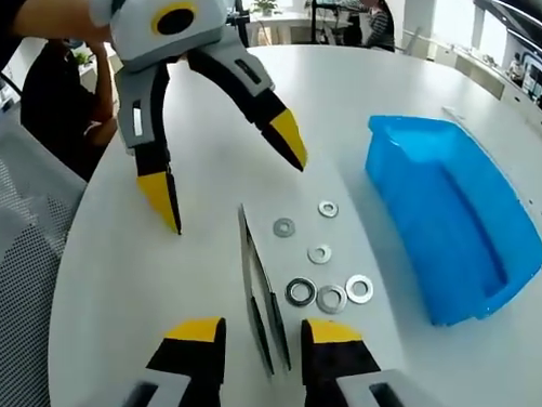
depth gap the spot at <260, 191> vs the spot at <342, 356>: 12 cm.
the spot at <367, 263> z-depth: 14 cm.
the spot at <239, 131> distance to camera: 25 cm.
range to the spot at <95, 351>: 10 cm.
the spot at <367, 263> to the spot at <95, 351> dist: 21 cm.
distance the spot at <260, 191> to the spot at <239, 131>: 10 cm.
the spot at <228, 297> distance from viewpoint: 13 cm.
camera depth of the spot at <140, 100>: 13 cm.
